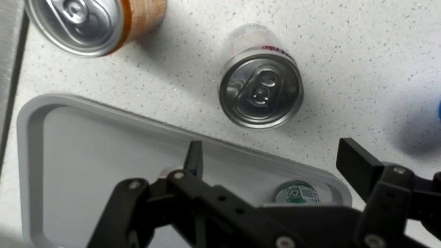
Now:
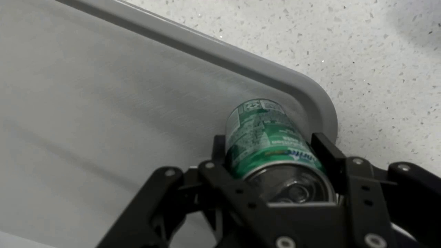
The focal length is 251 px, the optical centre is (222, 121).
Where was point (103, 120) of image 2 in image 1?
hidden
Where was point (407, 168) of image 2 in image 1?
on the gripper
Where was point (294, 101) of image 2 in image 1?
[324, 185]
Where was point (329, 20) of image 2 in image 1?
hidden
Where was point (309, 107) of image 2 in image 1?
[334, 190]
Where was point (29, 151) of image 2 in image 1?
hidden
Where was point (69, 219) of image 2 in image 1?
out of view
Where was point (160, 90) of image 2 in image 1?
[235, 180]
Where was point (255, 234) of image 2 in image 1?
on the gripper
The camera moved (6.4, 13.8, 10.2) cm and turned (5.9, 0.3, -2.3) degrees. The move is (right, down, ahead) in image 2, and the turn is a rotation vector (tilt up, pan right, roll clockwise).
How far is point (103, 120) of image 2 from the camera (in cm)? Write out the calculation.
In image 1: hidden, so can't triangulate
Depth by eye: about 22.8 cm
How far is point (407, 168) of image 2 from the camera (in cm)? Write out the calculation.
In image 1: it moves with the camera, so can't triangulate
Depth by eye: about 11.6 cm
